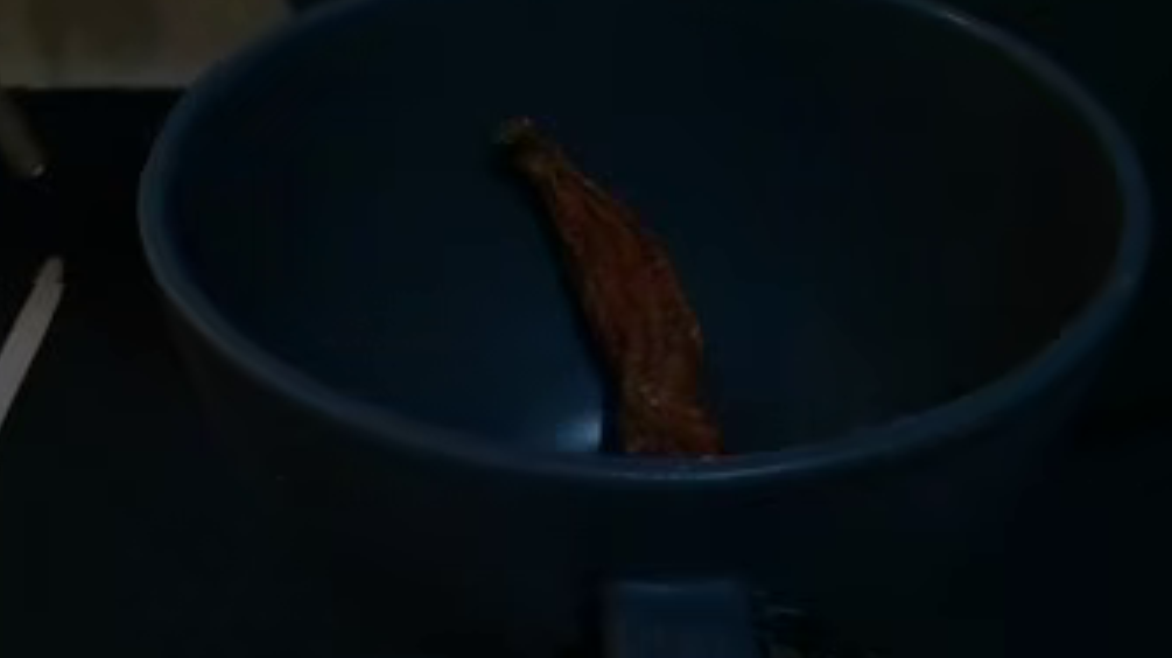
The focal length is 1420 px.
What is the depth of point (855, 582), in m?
0.11
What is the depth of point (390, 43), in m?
0.16
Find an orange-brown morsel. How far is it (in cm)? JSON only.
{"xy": [606, 299], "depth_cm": 17.1}
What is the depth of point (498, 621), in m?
0.11
